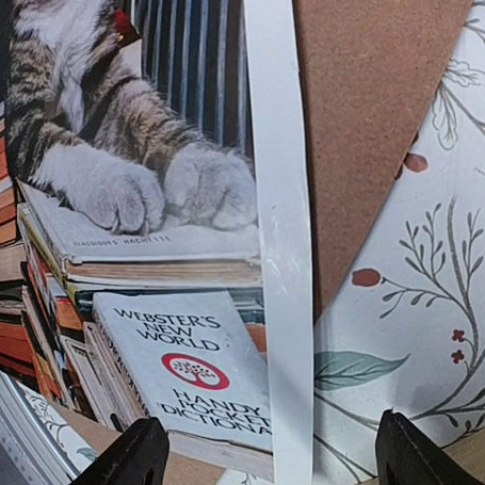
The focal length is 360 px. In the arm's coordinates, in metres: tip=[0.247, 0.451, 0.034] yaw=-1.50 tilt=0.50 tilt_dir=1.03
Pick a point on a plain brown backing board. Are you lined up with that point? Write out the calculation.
Plain brown backing board: pixel (374, 54)
Where the gripper would land: (294, 401)
Gap right in the picture ≈ 0.024 m
Gap up in the picture ≈ 0.105 m
Picture right, in the arm's axes = (cos(yaw), sin(yaw)) = (cos(-1.50), sin(-1.50)) = (0.071, -0.997)
Picture up, in the arm's axes = (-sin(yaw), cos(yaw)) = (0.997, 0.071)
Move = gap right × picture right + gap up × picture up = 0.024 × (0.071, -0.997) + 0.105 × (0.997, 0.071) = (0.106, -0.016) m
Target = tip + move = (0.247, 0.451) + (0.106, -0.016) = (0.353, 0.435) m
Length of the move = √(0.106² + (-0.016)²) = 0.107 m
Lined up (within 0.02 m)? 0.107 ≥ 0.02, so no
